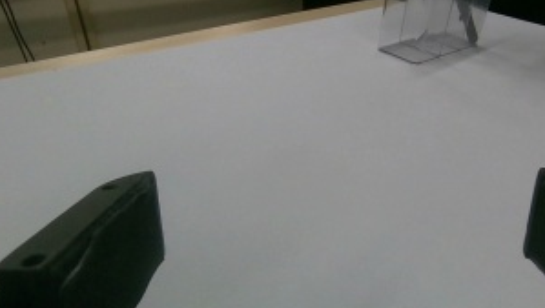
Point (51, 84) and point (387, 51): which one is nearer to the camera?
point (51, 84)
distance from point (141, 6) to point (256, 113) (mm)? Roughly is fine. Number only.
1359
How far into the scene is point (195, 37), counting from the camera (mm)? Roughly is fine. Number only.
540
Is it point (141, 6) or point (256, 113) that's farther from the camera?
point (141, 6)
